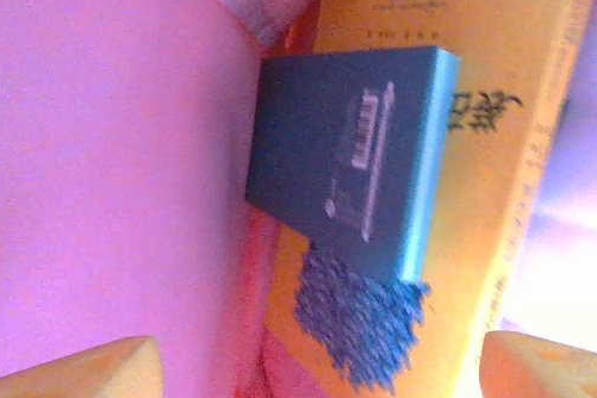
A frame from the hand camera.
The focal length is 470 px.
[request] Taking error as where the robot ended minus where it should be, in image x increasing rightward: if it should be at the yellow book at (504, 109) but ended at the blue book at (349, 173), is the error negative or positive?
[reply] Negative.
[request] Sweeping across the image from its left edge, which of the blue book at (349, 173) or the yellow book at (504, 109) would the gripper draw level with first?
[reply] The blue book.
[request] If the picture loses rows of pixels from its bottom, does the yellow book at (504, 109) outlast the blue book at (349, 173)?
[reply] Yes.
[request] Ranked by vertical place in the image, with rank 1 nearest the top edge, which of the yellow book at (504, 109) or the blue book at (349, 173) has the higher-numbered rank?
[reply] The blue book.
